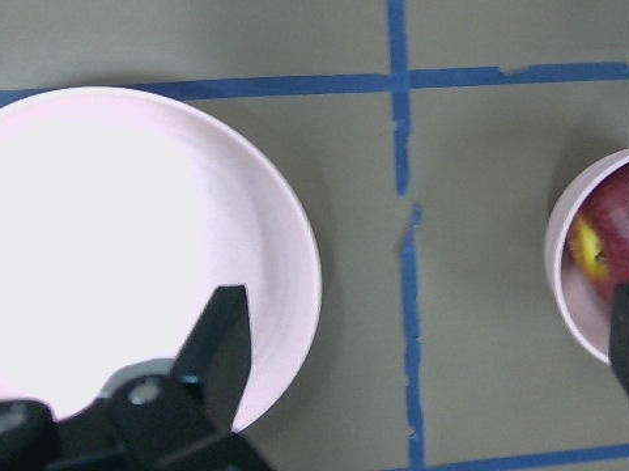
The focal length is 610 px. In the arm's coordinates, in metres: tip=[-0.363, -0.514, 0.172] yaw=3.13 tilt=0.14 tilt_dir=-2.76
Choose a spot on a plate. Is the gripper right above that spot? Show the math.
Plate: pixel (110, 203)
Where the gripper would land: (372, 177)
Gap right in the image: about -0.137 m
Gap up in the image: about -0.009 m
Image right, in the arm's axes = (cos(yaw), sin(yaw)) = (cos(3.13), sin(3.13)) = (-1.000, 0.012)
Image up, in the arm's axes = (-sin(yaw), cos(yaw)) = (-0.012, -1.000)
Move = gap right * image right + gap up * image up = -0.137 * (-1.000, 0.012) + (-0.009) * (-0.012, -1.000) = (0.137, 0.007) m
Goal = tip + move = (-0.363, -0.514) + (0.137, 0.007) = (-0.226, -0.507) m
Distance to move = sqrt(0.137^2 + 0.007^2) = 0.137 m
Lined up (within 0.02 m)? 0.137 >= 0.02, so no
